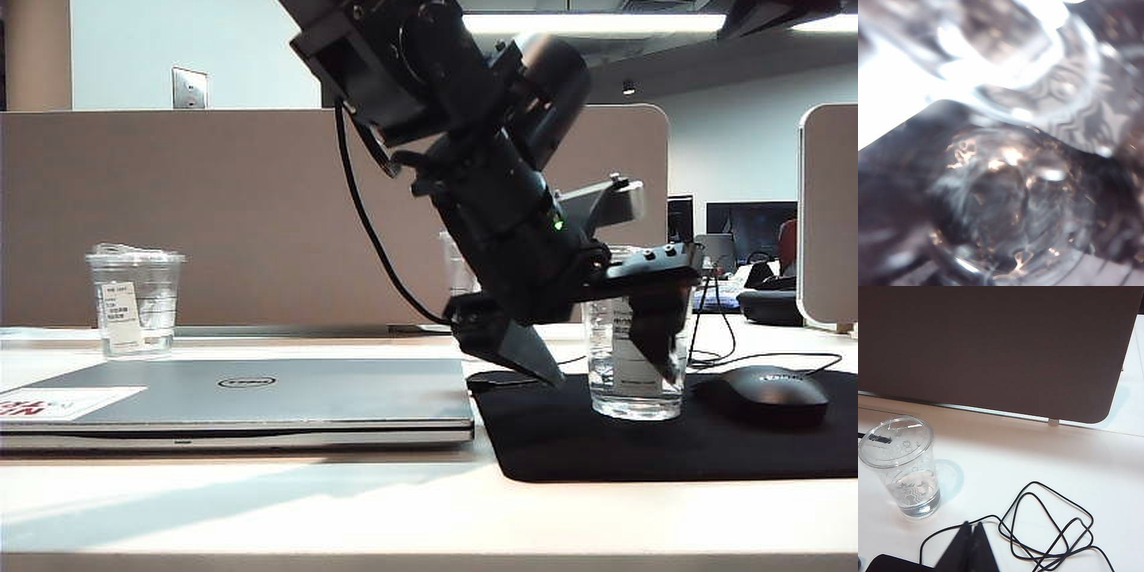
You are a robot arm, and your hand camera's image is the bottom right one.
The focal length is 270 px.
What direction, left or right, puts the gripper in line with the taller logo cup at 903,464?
Left
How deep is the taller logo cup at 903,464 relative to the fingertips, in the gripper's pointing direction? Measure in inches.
7.7 inches
